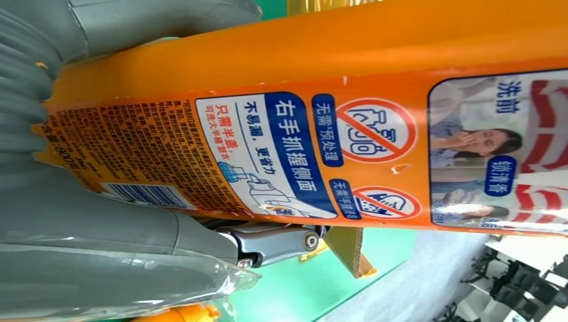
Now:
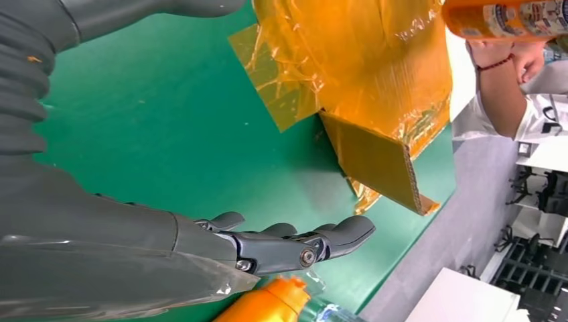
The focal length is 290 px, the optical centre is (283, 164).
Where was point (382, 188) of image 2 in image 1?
[330, 241]
